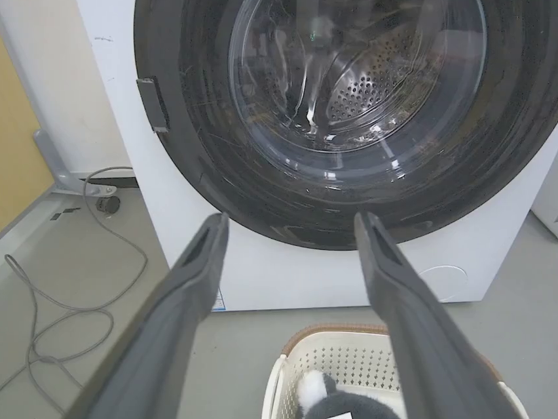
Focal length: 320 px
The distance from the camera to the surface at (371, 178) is 466 millimeters.
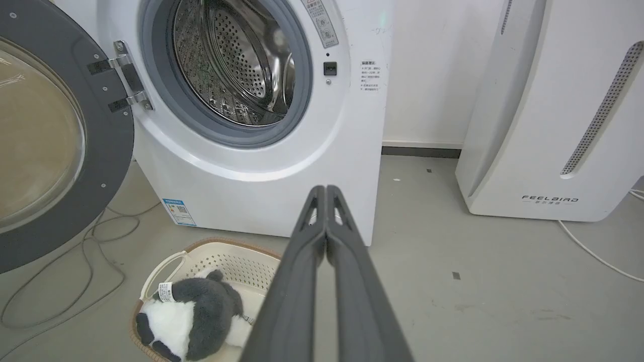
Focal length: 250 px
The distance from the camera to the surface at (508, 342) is 487 millimeters.
